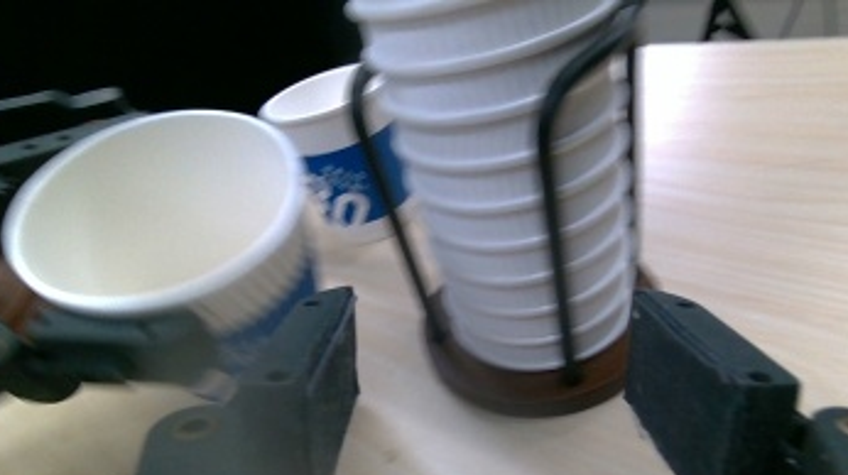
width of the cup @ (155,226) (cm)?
It measures about 8.4 centimetres.
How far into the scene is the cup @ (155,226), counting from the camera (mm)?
It's 176 millimetres away.
